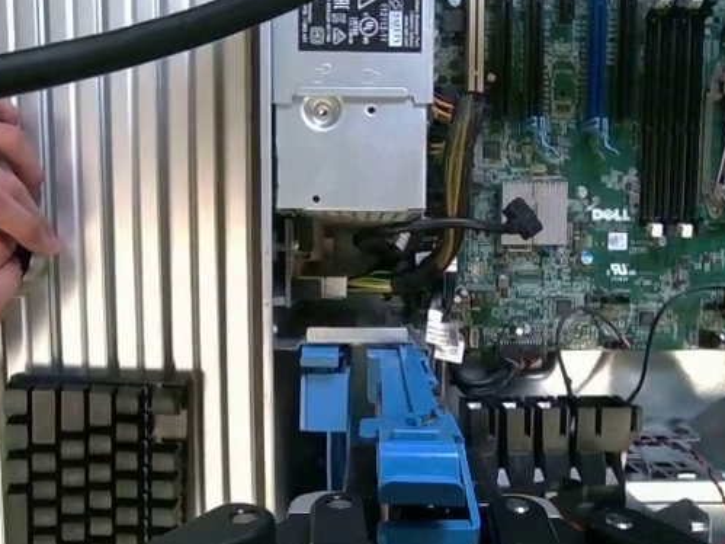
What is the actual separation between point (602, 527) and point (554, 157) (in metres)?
0.33

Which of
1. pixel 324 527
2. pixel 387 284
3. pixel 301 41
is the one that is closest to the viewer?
pixel 324 527

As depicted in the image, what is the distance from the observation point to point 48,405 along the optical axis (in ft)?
1.25

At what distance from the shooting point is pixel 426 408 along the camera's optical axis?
15.6cm

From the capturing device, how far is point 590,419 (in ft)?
1.04

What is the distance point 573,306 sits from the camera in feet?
1.29

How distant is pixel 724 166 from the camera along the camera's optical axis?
387mm

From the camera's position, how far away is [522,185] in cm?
38.0

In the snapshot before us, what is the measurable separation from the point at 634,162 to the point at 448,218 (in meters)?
0.17

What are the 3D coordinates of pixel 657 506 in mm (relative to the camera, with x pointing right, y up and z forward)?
(166, -132, 308)

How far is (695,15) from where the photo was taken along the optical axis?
380 mm

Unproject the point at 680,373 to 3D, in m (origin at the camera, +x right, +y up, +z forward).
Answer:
(0.232, -0.073, 0.406)

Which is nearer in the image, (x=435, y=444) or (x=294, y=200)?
(x=435, y=444)

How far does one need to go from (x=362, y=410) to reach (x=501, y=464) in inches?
4.07

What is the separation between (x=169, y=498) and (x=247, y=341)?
0.386 feet

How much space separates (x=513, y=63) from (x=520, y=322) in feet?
0.57

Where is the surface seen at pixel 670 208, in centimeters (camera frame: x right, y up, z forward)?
(20.9, 4.3, 38.5)

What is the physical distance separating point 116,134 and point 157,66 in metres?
0.06

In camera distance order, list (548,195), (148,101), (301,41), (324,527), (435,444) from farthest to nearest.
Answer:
(148,101) → (548,195) → (301,41) → (435,444) → (324,527)

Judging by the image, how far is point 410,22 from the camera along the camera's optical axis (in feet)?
0.78

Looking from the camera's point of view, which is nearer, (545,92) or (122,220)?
(545,92)

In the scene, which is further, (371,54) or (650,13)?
(650,13)

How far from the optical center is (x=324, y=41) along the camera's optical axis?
0.24 m
